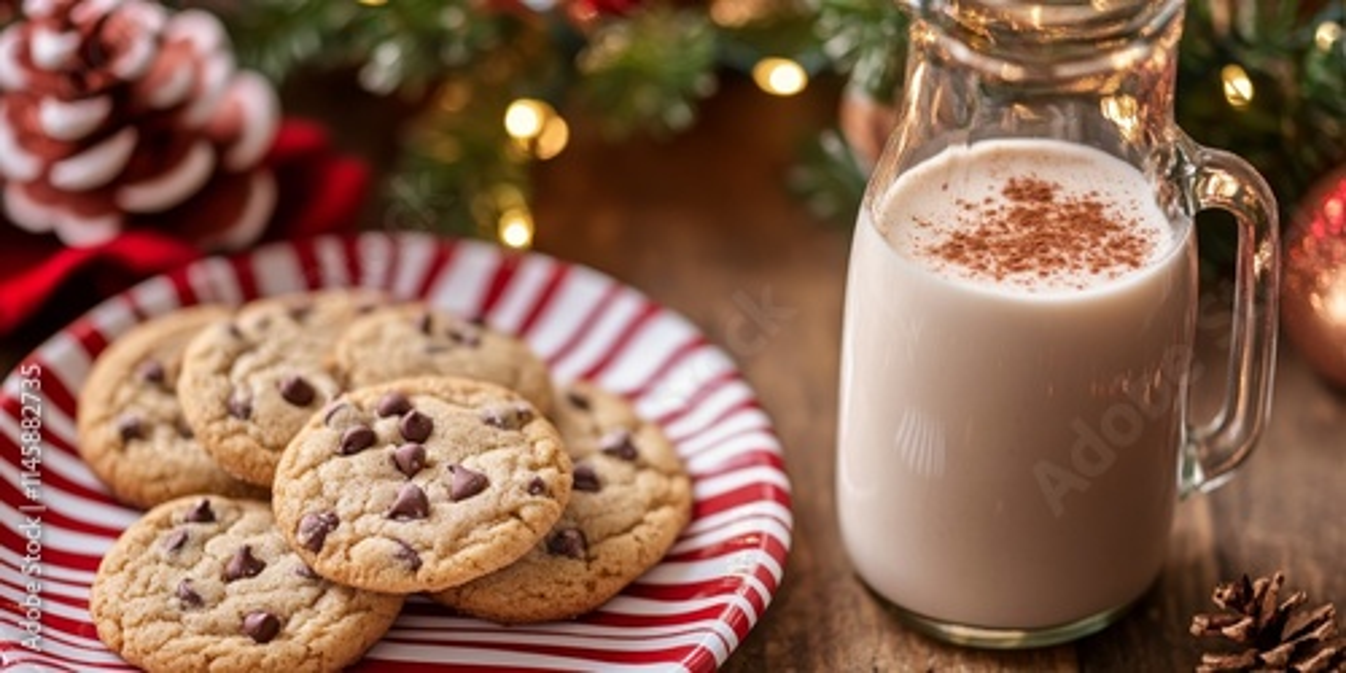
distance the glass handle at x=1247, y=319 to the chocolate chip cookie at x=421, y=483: 207 millimeters
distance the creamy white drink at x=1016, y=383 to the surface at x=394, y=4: 284 millimeters
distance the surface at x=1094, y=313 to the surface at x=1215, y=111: 171 millimeters
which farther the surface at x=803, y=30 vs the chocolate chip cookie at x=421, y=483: the surface at x=803, y=30
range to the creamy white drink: 669 millimeters
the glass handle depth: 697 millimeters
